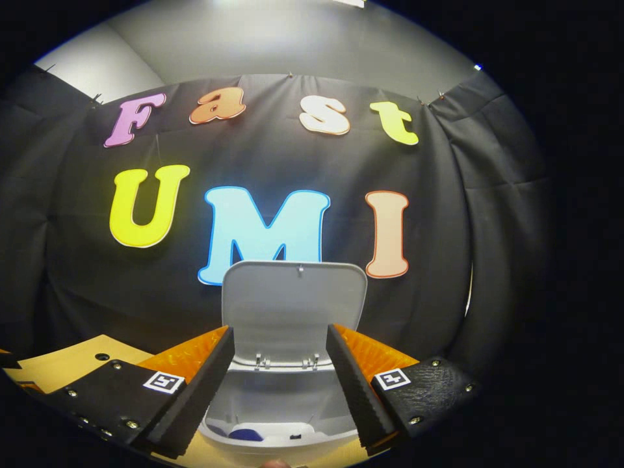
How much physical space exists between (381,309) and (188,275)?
1.907ft

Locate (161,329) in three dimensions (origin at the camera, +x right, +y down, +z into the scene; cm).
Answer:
(-44.4, 33.2, 44.4)

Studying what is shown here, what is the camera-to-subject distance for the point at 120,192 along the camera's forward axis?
44.3 centimetres

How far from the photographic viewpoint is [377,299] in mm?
586

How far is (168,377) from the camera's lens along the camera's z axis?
52mm

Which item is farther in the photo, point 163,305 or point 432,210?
point 432,210

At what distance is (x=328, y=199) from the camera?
0.588 metres

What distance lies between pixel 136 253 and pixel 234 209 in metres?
0.345

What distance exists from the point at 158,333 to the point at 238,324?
46.9 cm

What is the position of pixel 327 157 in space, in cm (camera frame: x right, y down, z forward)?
(5.6, -27.0, 61.2)

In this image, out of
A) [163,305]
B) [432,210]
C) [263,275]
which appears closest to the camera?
[263,275]

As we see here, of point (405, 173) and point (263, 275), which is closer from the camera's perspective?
point (263, 275)

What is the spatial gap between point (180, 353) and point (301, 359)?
9.56 inches

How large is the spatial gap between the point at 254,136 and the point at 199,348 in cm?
65.3

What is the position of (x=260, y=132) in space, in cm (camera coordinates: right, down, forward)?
(-15.3, -37.4, 58.1)

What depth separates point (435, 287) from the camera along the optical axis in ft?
2.046

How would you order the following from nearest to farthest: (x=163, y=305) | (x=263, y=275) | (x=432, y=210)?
(x=263, y=275), (x=163, y=305), (x=432, y=210)

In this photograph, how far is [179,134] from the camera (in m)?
0.517

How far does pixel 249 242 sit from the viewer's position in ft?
1.718

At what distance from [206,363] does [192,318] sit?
513 mm

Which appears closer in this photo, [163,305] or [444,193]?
[163,305]

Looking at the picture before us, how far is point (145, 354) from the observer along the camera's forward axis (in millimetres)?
407

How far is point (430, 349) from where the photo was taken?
1.950 ft
